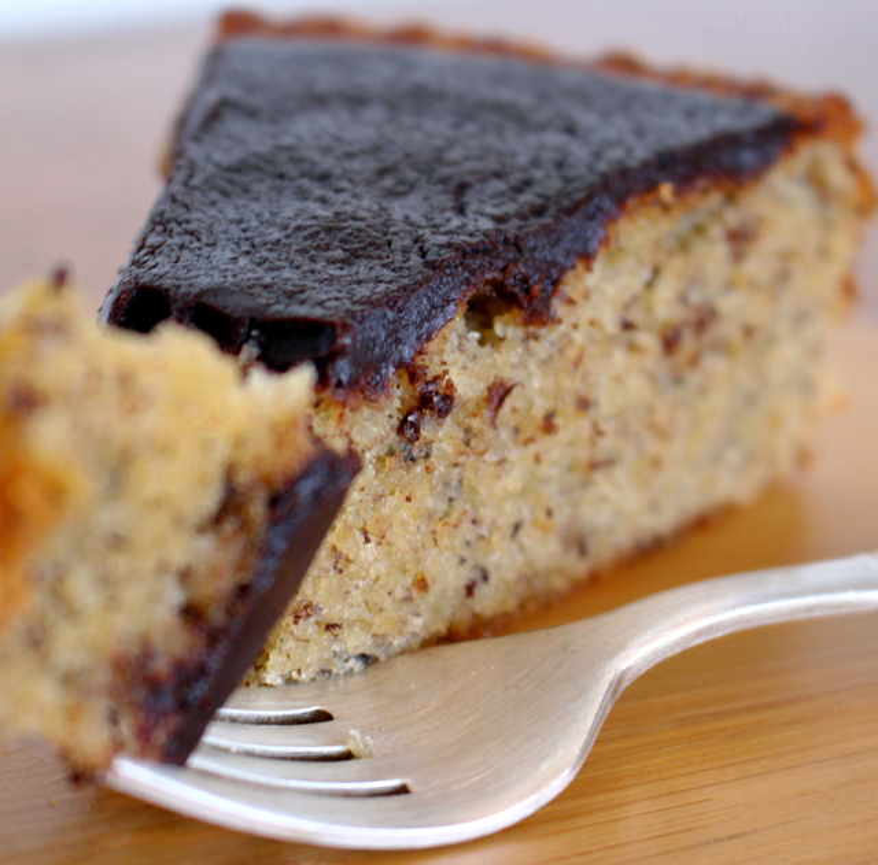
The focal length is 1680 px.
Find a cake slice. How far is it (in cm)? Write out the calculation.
Pixel: (505, 306)
Opposite edges: (121, 278), (829, 328)
Size in pixels = √((829 - 121)² + (328 - 278)²) = 710 px
Physical size ≈ 7.5 cm
Depth = focal length · physical size / size in pixels = 1680 · 7.5 / 710 = 17.7 cm
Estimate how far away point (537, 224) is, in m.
0.164
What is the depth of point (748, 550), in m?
0.193
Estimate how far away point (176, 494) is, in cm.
12.9
